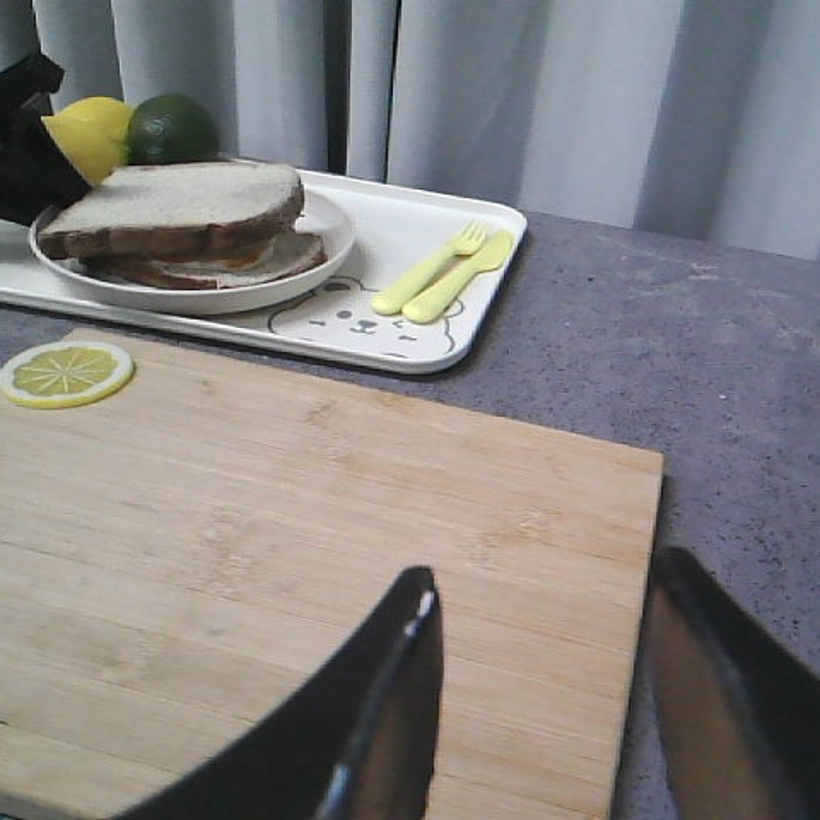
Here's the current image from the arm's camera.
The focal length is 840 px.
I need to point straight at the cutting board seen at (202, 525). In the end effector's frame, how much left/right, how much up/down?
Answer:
Left 5.6 inches, then down 4.1 inches.
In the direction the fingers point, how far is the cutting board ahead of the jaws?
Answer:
8.2 inches.
